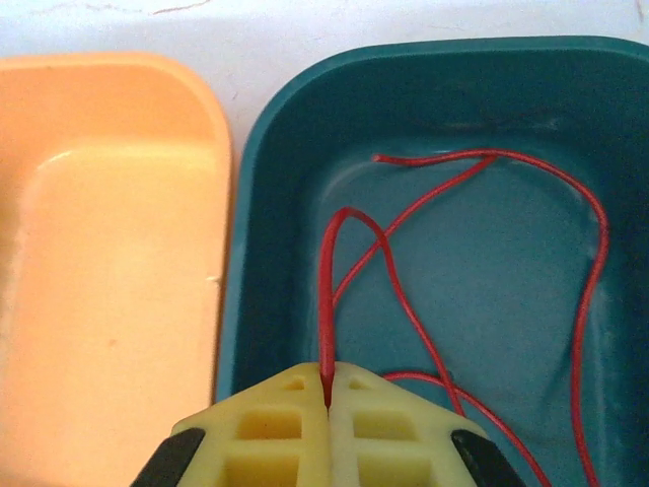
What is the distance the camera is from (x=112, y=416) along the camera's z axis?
0.649 feet

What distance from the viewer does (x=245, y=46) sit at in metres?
0.227

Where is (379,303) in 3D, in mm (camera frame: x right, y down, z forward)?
(27, 28, 188)

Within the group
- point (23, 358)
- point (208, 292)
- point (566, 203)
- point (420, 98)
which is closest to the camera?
point (208, 292)

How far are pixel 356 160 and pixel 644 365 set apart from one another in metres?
0.147

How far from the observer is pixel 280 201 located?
0.167m

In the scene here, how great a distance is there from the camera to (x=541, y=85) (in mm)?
148

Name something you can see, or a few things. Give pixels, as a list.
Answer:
- red cable (325,304)

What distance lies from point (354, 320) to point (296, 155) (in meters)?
0.080

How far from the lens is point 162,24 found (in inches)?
9.37

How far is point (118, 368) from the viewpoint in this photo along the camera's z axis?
0.662 feet

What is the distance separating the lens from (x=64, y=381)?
20.4cm

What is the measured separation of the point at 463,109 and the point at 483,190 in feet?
0.139

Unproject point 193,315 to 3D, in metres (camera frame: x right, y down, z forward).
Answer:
(-0.065, 0.036, 0.200)

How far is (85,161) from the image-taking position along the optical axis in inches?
8.77

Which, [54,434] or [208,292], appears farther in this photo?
[54,434]

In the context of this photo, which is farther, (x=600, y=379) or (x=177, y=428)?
(x=600, y=379)

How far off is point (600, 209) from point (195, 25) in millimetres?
236
